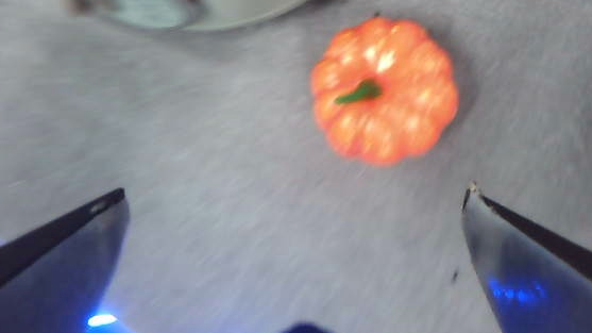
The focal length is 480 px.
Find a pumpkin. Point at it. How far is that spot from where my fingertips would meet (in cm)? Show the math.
Where the fingertips would meet: at (297, 201), depth ≈ 13.4 cm
Pumpkin: at (385, 89), depth ≈ 25.6 cm
Forward = object depth − fingertip depth = 25.6 − 13.4 = 12.2 cm
Right of the fingertips ≈ 4.7 cm
Down from the fingertips ≈ -3.6 cm
Distance = √(forward² + right² + down²) = √(12.2² + 4.7² + (-3.6)²) = 13.6 cm
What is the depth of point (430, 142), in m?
0.255
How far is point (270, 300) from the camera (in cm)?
29.4
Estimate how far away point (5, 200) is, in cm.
34.6
